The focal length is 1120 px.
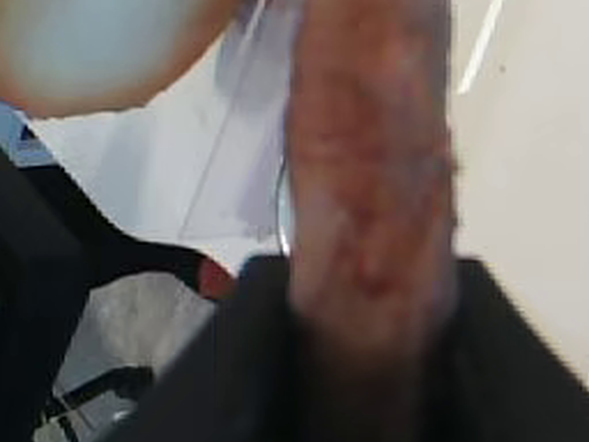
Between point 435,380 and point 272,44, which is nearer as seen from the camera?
point 435,380

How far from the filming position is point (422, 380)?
0.104 meters

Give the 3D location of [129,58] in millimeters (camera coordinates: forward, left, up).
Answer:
(316, 46, 46)

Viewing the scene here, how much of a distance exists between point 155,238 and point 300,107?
29.3cm

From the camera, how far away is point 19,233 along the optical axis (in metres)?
0.455

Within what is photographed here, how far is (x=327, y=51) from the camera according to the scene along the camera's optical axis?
4.30 inches

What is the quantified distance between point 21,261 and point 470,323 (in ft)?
1.193

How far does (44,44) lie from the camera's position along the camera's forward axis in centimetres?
29.5

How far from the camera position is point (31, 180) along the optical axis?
0.485 m

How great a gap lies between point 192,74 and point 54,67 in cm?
7.2

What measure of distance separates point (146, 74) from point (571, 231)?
0.132m

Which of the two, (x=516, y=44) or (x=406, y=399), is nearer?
(x=406, y=399)

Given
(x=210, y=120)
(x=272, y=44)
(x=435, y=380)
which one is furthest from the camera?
(x=210, y=120)

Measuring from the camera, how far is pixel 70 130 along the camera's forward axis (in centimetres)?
42.7

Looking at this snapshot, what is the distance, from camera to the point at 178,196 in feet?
1.261

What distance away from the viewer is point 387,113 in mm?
104

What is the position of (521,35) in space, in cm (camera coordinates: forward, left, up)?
(27.0, -5.6, 4.5)

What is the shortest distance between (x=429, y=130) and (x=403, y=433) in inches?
1.10

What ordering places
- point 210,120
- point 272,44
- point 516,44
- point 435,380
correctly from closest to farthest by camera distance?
point 435,380
point 516,44
point 272,44
point 210,120

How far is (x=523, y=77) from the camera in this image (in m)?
0.271

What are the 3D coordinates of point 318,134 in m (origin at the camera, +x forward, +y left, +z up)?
(0.106, -0.002, 0.008)

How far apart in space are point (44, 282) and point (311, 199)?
0.358 metres
